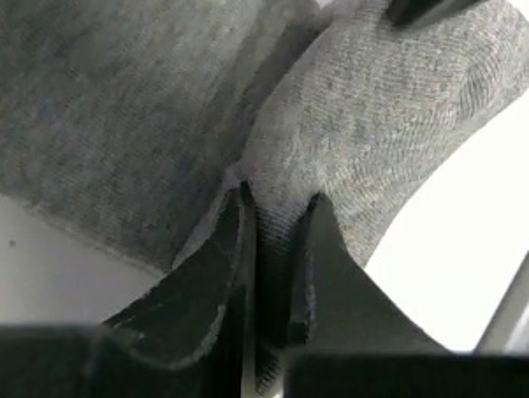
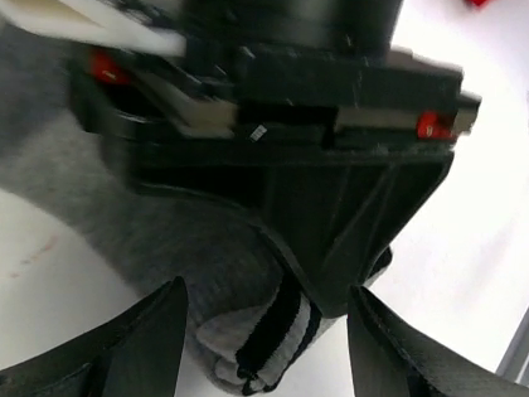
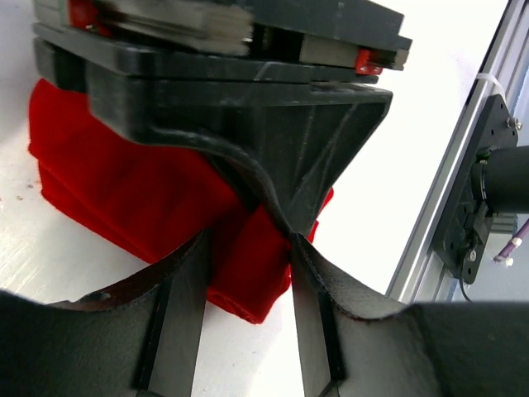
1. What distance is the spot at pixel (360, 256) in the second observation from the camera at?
Around 15.6 cm.
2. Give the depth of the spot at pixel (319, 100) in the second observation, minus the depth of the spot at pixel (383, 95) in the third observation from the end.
-3.3 cm.
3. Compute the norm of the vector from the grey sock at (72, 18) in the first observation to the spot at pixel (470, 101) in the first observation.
Around 8.2 cm.
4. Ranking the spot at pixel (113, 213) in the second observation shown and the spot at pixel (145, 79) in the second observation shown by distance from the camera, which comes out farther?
The spot at pixel (113, 213) in the second observation shown.
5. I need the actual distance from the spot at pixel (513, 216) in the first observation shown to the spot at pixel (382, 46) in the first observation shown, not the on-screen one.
Around 13.4 cm.
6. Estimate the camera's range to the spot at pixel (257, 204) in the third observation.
Around 15.8 cm.
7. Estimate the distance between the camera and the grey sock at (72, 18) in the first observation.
Around 12.9 cm.
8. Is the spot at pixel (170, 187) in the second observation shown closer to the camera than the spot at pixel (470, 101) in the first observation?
Yep.
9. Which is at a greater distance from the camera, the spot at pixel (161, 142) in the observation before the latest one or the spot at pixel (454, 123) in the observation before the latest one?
The spot at pixel (454, 123) in the observation before the latest one.
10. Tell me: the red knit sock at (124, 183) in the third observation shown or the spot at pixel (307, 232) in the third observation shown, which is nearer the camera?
The red knit sock at (124, 183) in the third observation shown.
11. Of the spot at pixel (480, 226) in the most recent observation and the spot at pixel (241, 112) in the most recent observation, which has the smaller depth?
The spot at pixel (241, 112) in the most recent observation.
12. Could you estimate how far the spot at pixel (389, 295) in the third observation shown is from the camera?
Around 24.6 cm.
